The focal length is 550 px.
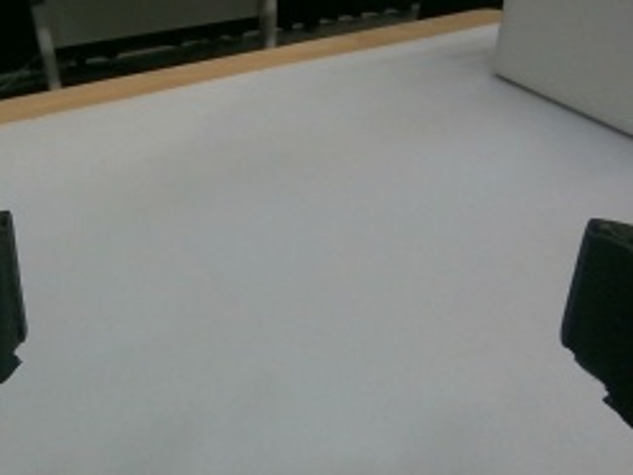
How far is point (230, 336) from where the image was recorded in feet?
0.794

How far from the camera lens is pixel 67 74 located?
6.497 feet

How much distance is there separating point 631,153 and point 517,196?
0.361ft

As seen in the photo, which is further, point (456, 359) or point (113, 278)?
point (113, 278)

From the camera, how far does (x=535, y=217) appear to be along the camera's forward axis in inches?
13.01

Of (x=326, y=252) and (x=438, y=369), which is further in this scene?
(x=326, y=252)

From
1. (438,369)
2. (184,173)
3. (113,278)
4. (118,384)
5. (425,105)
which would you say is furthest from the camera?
(425,105)

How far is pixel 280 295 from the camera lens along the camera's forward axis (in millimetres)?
265

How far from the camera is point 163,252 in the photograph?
282 mm

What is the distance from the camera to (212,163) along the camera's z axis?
35.7 cm

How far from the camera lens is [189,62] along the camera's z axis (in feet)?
7.061

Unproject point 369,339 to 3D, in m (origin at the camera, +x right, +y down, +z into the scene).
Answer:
(0.022, 0.044, 0.248)

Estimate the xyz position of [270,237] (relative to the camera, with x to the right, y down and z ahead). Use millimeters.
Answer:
(-25, 0, 299)

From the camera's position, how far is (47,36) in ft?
5.011

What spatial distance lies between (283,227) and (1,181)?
18.3 centimetres

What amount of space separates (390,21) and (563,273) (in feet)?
8.509

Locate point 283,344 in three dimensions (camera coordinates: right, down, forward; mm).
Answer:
(-15, 46, 241)

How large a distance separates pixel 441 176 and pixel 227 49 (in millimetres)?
2090

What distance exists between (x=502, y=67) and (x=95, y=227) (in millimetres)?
362

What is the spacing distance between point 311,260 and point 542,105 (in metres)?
0.271

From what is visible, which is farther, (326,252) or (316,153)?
(316,153)

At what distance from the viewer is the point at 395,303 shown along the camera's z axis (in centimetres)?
26.7

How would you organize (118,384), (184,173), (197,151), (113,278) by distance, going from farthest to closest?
(197,151) > (184,173) > (113,278) > (118,384)
